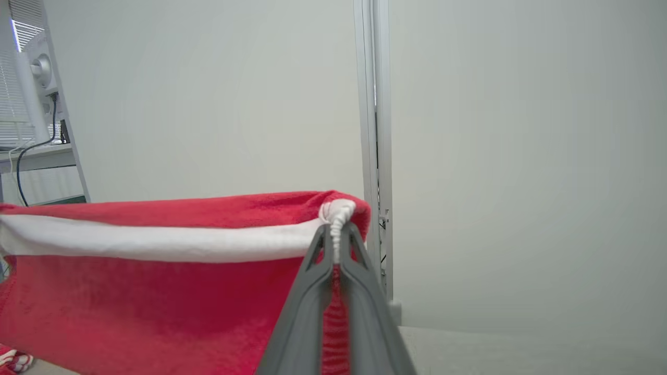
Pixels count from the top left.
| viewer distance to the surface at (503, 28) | 50.5 cm |
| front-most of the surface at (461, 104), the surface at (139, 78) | The surface at (461, 104) |
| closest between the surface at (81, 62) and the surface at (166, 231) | The surface at (166, 231) |
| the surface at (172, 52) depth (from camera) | 68.3 cm |
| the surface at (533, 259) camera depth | 57.6 cm |
